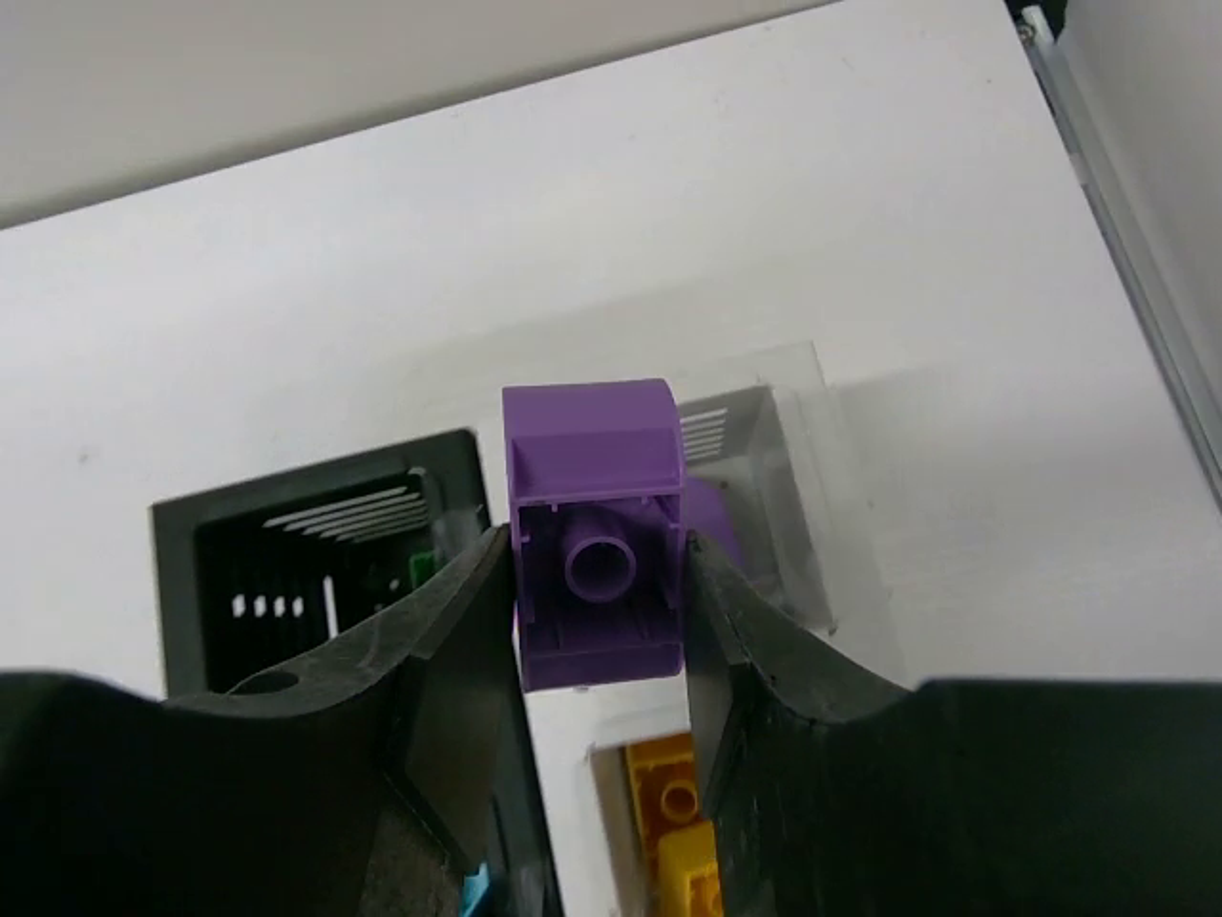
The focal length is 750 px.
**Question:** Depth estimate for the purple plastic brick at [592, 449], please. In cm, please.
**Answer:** ~13.7 cm

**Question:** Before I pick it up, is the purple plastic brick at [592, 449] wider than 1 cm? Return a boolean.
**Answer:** true

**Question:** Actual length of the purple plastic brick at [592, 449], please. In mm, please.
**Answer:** ~59 mm

